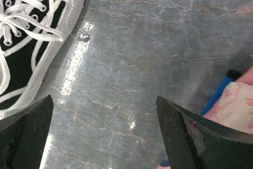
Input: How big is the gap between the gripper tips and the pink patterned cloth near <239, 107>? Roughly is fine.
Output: 12 cm
